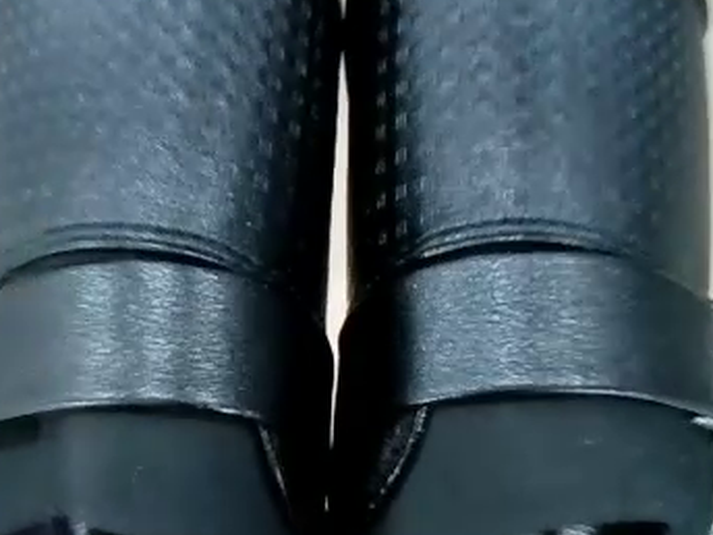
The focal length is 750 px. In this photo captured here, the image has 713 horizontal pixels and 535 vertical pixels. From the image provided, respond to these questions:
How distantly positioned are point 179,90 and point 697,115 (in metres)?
0.09

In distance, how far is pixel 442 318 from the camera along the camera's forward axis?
0.11m

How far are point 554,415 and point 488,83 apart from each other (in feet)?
0.18

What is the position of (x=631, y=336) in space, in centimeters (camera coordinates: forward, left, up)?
(10.7, -4.1, -1.0)

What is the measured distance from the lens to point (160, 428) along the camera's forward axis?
0.10 m

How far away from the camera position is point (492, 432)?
4.05 inches

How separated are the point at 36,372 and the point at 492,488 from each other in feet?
0.22

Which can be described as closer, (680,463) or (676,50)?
(680,463)

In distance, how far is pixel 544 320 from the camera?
10.7cm

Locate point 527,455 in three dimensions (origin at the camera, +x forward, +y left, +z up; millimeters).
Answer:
(101, -24, -26)

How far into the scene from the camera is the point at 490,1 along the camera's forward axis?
122 millimetres

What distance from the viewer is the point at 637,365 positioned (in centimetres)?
10.6

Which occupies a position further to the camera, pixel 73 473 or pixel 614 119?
pixel 614 119

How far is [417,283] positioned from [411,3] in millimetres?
51

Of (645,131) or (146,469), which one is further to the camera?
(645,131)

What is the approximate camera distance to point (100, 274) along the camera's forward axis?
105 millimetres

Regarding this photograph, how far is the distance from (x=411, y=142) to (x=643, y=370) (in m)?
0.05

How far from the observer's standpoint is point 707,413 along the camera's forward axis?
4.30 inches

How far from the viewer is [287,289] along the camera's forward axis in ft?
0.40

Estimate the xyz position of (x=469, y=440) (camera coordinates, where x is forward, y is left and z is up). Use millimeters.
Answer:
(103, -16, -24)

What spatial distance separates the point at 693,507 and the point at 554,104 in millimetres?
67
